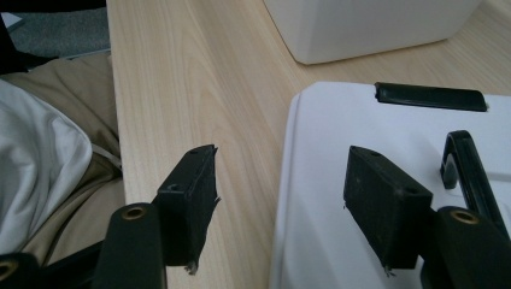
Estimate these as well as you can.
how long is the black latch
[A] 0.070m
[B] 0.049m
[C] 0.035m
[A]
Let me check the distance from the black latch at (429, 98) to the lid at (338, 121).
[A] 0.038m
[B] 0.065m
[B]
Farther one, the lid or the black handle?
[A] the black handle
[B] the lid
[B]
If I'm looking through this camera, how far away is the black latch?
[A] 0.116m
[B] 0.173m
[B]
